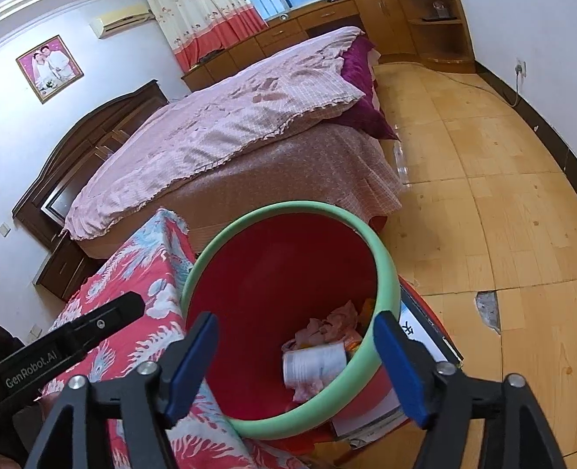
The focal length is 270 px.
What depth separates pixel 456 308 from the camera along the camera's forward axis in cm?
60.0

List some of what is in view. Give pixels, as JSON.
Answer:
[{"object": "white printed roll", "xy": [316, 364]}, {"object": "flat box", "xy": [425, 335]}]

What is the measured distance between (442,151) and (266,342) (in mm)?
1111

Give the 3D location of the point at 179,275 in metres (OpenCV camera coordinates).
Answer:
(-0.141, 0.052, 0.321)

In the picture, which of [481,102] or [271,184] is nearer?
[271,184]

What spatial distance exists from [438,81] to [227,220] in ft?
6.022

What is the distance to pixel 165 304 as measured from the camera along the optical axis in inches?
10.09

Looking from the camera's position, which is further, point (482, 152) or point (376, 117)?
point (482, 152)

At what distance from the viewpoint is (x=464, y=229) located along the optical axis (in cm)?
74.1

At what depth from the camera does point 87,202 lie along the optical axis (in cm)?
140.1

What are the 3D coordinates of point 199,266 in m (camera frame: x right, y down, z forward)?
(-0.111, 0.039, 0.317)

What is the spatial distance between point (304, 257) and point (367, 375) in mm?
204

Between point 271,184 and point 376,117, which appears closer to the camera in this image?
point 376,117

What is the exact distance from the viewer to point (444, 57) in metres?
1.562

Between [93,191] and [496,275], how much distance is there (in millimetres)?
2169

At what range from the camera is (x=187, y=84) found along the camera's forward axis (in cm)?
294.5

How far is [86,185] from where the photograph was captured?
1.647m

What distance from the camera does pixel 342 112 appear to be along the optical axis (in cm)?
56.5
